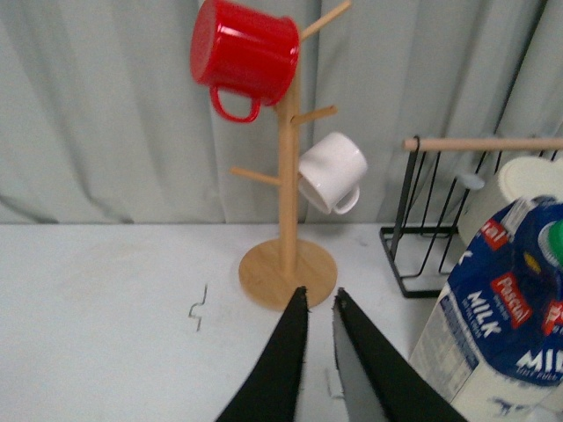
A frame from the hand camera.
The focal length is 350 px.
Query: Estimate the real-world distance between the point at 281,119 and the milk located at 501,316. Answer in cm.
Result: 23.8
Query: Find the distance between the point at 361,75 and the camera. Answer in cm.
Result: 39.1
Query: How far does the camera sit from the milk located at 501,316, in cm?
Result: 23.2
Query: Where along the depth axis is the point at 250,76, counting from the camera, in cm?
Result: 27.1
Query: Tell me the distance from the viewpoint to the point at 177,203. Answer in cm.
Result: 51.0
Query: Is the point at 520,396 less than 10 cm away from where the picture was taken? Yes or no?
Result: No.
